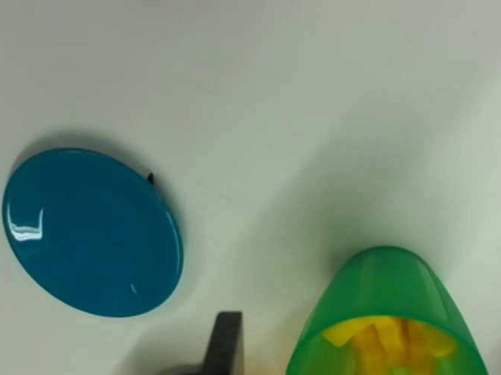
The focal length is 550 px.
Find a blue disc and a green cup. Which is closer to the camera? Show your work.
Blue disc: pixel (94, 233), depth ≈ 28.2 cm
Green cup: pixel (388, 285), depth ≈ 21.3 cm
Depths: 21.3 < 28.2
Closer to the camera: green cup
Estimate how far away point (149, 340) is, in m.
0.320
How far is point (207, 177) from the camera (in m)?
0.263
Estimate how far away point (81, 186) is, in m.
0.270
